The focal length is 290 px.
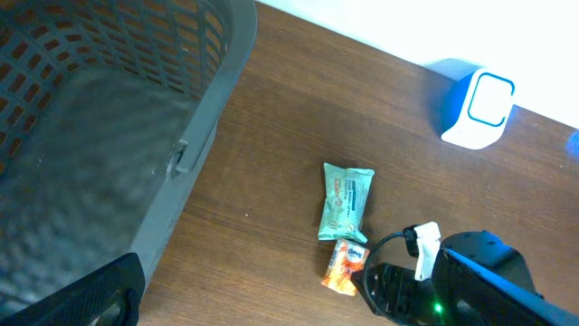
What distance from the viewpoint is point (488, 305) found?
70mm

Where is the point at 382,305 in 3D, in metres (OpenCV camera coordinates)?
(0.119, 0.183, 0.379)

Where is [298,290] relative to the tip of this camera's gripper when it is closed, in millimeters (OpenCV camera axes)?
(13, 166, 369)

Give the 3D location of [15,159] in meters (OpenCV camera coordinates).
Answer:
(-0.397, -0.006, 0.420)

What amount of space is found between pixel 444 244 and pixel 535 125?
49.1 centimetres

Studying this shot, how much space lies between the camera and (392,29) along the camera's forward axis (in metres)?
0.54

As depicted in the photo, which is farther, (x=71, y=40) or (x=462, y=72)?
(x=462, y=72)

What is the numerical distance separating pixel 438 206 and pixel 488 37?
0.30 metres

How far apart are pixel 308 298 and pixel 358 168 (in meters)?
0.23

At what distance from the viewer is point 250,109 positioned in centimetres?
51.5

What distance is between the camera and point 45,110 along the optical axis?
440 mm

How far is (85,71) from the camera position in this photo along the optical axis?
46.6cm

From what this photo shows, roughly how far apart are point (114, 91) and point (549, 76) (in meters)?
0.76

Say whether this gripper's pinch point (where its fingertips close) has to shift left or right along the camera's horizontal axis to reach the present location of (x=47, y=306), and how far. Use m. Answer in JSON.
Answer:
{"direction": "left", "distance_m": 0.051}

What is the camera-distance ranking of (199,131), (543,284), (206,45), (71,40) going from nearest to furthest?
(199,131) < (206,45) < (71,40) < (543,284)

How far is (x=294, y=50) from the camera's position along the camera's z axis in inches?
21.90

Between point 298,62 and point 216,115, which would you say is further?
point 298,62

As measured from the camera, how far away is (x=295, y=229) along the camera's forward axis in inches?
19.03

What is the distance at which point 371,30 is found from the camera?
0.55 m

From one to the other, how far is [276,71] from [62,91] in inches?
13.57

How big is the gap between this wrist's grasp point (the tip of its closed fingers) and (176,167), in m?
0.12

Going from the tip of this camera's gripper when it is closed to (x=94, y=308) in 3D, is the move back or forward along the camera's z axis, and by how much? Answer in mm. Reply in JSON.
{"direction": "back", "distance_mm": 23}

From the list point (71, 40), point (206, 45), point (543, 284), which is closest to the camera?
point (206, 45)

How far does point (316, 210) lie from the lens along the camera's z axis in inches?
19.55

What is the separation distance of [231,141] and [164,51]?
0.17m

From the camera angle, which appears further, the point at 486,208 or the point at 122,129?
the point at 486,208

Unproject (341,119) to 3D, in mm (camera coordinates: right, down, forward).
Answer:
(94, -83, 542)
